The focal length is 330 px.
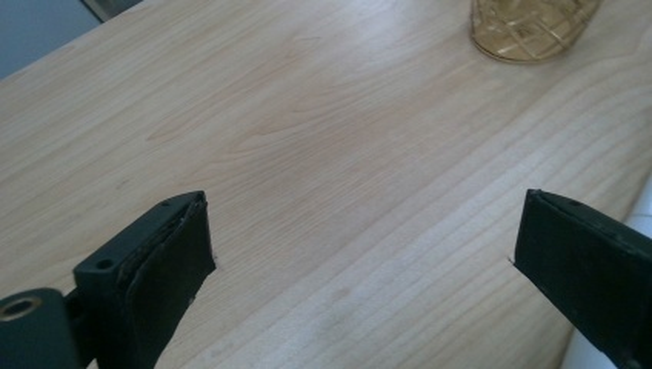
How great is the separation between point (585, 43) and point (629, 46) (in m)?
0.02

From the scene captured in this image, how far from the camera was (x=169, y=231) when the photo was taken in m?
0.07

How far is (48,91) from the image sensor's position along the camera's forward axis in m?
0.31

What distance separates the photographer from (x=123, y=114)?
0.904 feet

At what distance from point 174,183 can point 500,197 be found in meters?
0.21

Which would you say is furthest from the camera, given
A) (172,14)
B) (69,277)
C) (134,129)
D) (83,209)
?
(172,14)

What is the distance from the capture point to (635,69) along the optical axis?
0.663 feet

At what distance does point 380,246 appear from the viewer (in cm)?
18.4

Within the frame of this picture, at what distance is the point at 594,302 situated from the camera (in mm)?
70

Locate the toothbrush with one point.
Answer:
[637, 223]

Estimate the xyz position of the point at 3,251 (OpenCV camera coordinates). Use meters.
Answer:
(-0.229, 0.047, 0.236)

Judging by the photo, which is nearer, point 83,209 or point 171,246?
point 171,246

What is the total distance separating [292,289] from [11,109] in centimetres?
32.5

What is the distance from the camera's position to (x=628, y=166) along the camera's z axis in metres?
0.18

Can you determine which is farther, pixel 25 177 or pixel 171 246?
pixel 25 177

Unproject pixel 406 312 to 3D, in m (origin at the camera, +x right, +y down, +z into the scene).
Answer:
(0.040, 0.064, 0.167)

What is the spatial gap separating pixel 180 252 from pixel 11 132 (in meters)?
0.33

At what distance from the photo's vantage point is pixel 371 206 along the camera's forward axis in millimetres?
196
